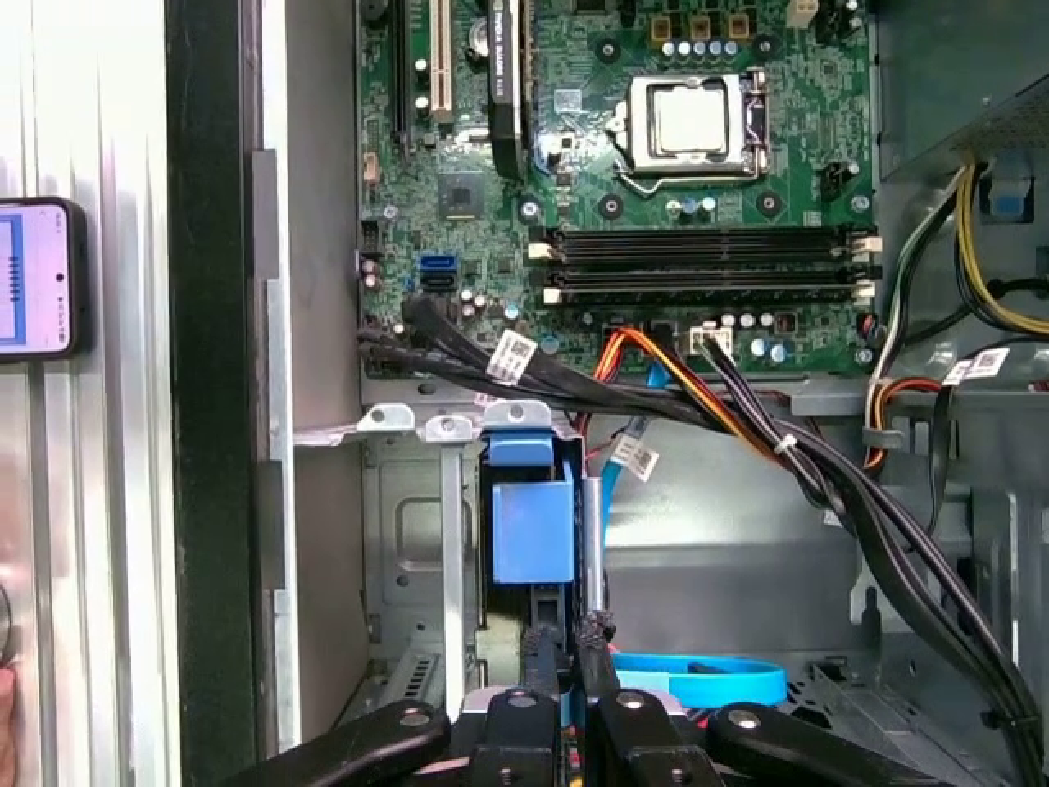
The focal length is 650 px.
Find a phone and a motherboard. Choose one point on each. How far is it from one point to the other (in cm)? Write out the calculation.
Phone: pixel (35, 279), depth ≈ 31.4 cm
Motherboard: pixel (656, 182), depth ≈ 30.6 cm
Offset in the image plane ≈ 30.5 cm
Depth offset = 31.4 - 30.6 = 0.8 cm
Total distance = sqrt(offset in the image plane^2 + depth offset^2) = sqrt(30.5^2 + 0.8^2) = 30.5 cm
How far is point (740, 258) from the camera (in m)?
0.299
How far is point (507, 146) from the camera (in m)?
0.249
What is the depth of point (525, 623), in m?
0.173
